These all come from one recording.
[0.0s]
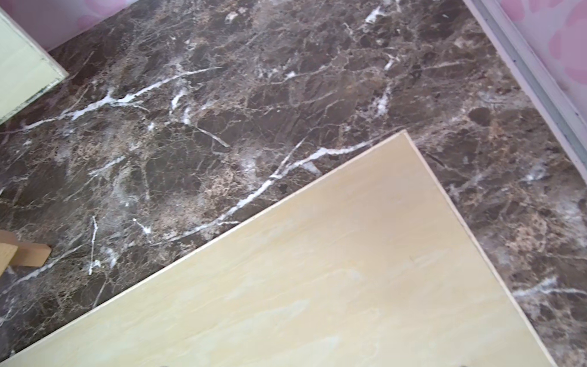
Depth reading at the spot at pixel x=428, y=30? roughly 26.1 cm
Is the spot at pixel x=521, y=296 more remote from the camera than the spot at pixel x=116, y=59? nope
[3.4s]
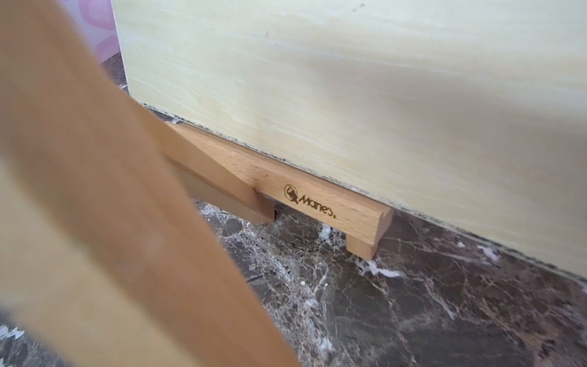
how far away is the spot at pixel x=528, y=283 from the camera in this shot roughly 16.3 cm
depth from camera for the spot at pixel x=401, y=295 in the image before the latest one roughly 20.4 cm
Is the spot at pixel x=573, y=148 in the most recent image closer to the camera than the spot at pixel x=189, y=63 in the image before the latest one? yep
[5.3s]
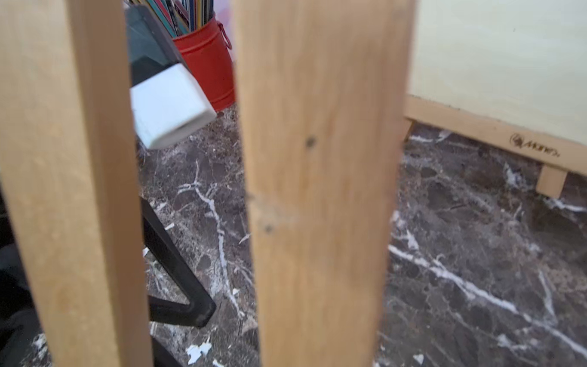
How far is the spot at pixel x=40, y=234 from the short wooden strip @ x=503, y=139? roughly 31.0 cm
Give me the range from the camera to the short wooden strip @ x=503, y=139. roughly 25.0 cm
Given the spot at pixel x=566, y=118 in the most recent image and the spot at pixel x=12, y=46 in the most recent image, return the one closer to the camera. the spot at pixel x=12, y=46 in the most recent image
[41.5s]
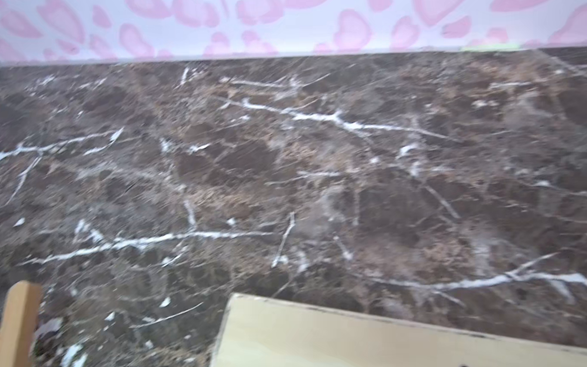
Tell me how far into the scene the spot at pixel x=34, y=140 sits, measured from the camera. roughly 44.4 cm
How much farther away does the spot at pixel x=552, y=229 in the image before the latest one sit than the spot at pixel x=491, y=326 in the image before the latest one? roughly 3.2 cm
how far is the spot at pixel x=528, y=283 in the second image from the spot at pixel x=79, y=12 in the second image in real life roughly 70.3 cm
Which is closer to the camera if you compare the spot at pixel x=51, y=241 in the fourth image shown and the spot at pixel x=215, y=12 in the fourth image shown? the spot at pixel x=51, y=241 in the fourth image shown
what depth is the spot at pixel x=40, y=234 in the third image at roughly 5.6 cm
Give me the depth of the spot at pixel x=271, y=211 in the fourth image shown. roughly 30.4 cm
